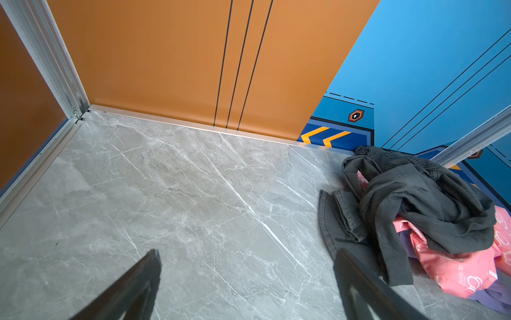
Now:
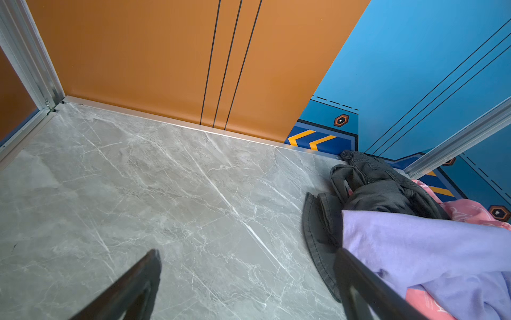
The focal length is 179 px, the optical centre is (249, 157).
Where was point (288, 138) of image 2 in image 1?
[301, 136]
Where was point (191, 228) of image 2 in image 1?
[210, 226]
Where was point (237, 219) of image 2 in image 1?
[254, 217]
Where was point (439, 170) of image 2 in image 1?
[464, 163]
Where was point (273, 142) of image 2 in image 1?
[286, 140]
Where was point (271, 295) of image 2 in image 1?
[290, 291]
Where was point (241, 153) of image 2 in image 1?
[255, 152]
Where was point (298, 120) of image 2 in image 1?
[311, 117]
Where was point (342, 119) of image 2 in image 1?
[356, 114]
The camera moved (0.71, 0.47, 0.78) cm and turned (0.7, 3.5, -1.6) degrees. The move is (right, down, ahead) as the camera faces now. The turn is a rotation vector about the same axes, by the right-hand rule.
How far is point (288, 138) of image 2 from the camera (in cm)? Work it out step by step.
Match in image 1: (301, 136)
Lens distortion: small
Without the rotation = (301, 136) rotated by (-0.7, -3.5, 1.6) degrees = (290, 140)
Parallax in x = 290 - 288 = 2 px, too small to triangulate
Depth by eye ≈ 59.2 cm
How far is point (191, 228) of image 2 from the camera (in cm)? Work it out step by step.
Match in image 1: (210, 226)
Lens distortion: small
Without the rotation = (210, 226) rotated by (-0.7, -3.5, 1.6) degrees = (196, 228)
Parallax in x = 196 - 191 = 5 px, too small to triangulate
Depth by eye ≈ 32.4 cm
